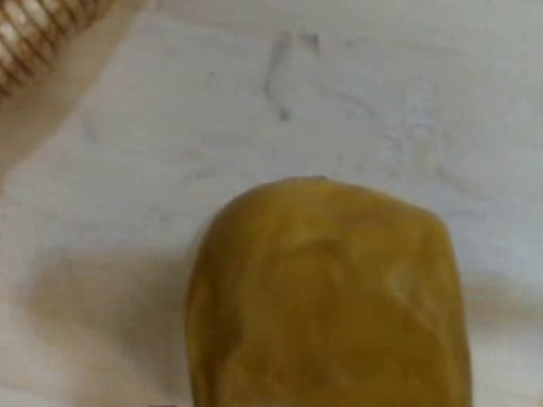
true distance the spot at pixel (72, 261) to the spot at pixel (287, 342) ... 71mm.
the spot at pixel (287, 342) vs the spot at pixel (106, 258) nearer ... The spot at pixel (287, 342).
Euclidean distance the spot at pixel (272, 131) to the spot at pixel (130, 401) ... 72mm.
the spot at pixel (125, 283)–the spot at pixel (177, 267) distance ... 13mm.
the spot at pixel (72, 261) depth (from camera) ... 222mm.
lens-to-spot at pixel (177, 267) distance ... 221mm.
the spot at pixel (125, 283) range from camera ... 221mm.
